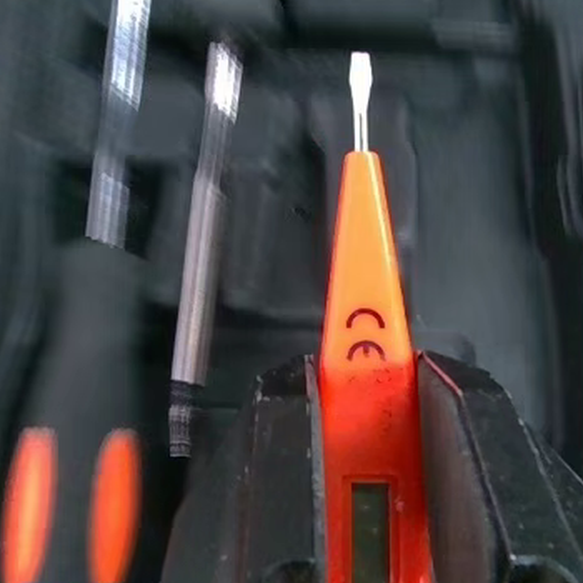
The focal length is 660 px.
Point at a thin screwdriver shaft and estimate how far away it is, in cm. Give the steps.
Position in the image: (224, 65)
Edge pixels: (179, 456), (227, 44)
Apparent span = √((227 - 179)² + (456 - 44)²) = 415 px
Real span ≈ 9.6 cm
Depth = focal length · real span / apparent span = 660 · 9.6 / 415 = 15.3 cm
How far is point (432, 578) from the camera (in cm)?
8.8
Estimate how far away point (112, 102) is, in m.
0.149
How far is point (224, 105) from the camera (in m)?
0.151
